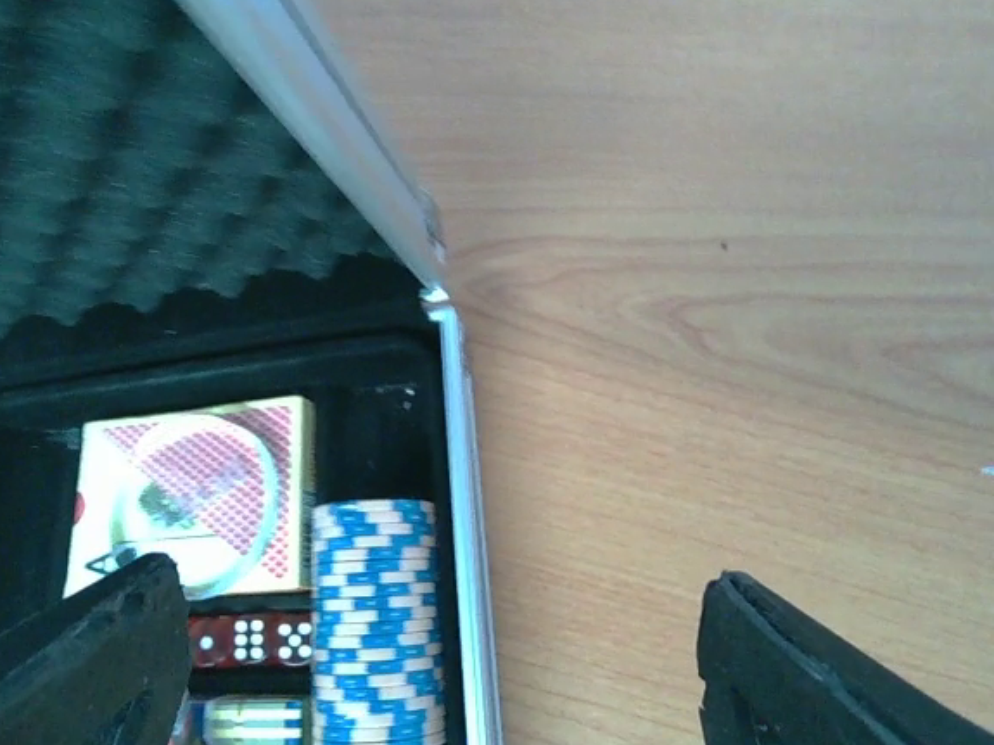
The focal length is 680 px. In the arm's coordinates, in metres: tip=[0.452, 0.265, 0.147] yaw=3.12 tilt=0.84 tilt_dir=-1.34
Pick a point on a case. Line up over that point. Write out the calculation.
Case: pixel (154, 210)
Where the gripper would land: (566, 588)
Error right in the picture: about -0.092 m
Error up in the picture: about 0.097 m
Picture right, in the arm's axes = (cos(yaw), sin(yaw)) = (cos(3.12), sin(3.12)) = (-1.000, 0.022)
Picture up, in the arm's axes = (-sin(yaw), cos(yaw)) = (-0.022, -1.000)
Move = error right * picture right + error up * picture up = -0.092 * (-1.000, 0.022) + 0.097 * (-0.022, -1.000) = (0.090, -0.099) m
Goal = tip + move = (0.452, 0.265) + (0.090, -0.099) = (0.542, 0.166) m
Distance to move = sqrt(0.090^2 + (-0.099)^2) = 0.134 m
Lined up already (within 0.02 m)? 0.134 >= 0.02, so no
